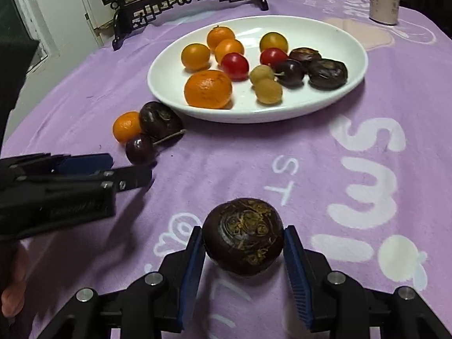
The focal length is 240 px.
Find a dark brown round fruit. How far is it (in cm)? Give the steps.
Location: (244, 235)
Endpoints: (202, 237), (283, 237)
Apparent size = 283 − 202 = 81 px
Physical size ≈ 3.9 cm
Distance = focal length × physical size / apparent size = 240 × 3.9 / 81 = 11.6 cm
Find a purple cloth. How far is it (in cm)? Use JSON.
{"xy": [425, 134], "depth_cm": 17.9}
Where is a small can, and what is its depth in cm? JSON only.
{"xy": [384, 7], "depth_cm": 34.1}
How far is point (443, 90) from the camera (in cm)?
21.2
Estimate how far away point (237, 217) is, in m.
0.113
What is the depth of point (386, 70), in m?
0.249
